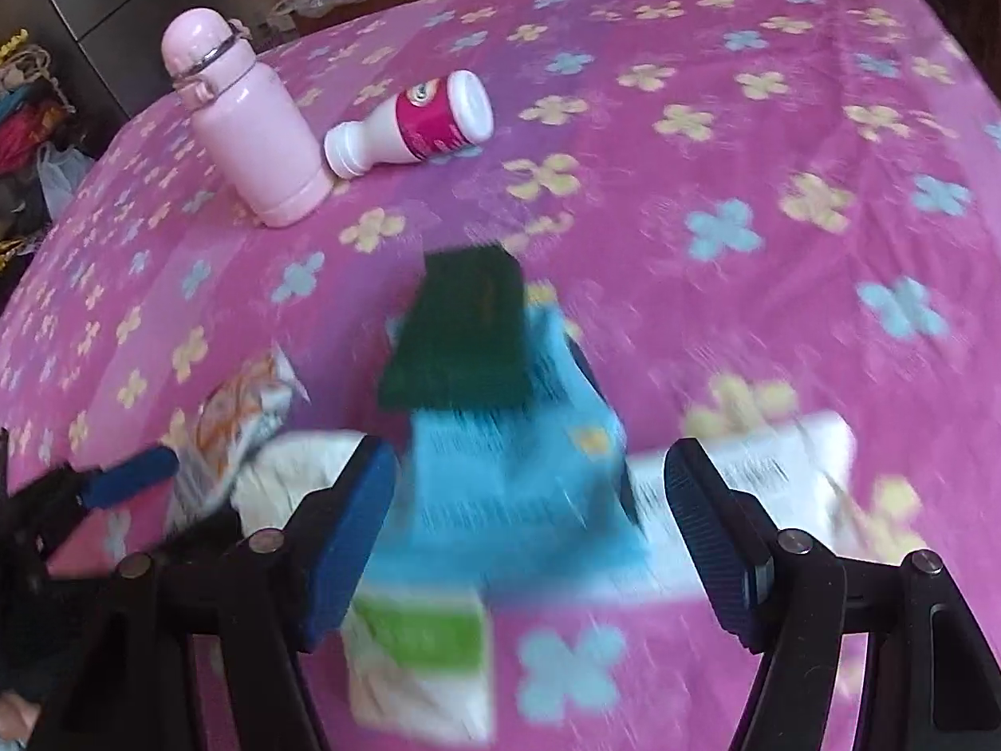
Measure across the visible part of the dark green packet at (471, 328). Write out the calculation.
True size ≈ 4.7 cm
Edge pixels: (397, 331), (526, 327)
Size in pixels = sqrt((526 - 397)^2 + (331 - 327)^2) = 129 px
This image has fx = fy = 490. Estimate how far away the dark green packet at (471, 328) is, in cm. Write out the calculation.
Distance from the camera = focal length * true size / size in pixels = 490 * 4.7 / 129 = 17.9 cm
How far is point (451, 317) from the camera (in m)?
0.178
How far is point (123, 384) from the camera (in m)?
0.281
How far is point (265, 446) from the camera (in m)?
0.162
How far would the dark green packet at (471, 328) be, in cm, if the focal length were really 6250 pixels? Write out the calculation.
Distance from the camera = focal length * true size / size in pixels = 6250 * 4.7 / 129 = 227.7 cm
